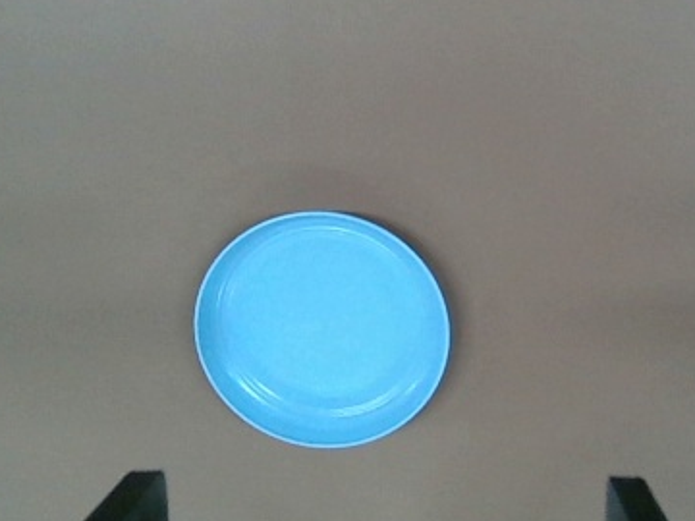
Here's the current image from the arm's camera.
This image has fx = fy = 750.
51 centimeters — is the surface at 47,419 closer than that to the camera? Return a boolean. False
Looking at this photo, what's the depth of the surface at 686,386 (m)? ~0.586 meters
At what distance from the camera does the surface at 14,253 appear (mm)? ~637 millimeters
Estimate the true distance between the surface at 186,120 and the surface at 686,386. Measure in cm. ~45.0 centimeters
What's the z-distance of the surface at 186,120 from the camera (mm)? ~581 millimeters
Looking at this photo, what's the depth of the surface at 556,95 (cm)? ~53.2 centimeters
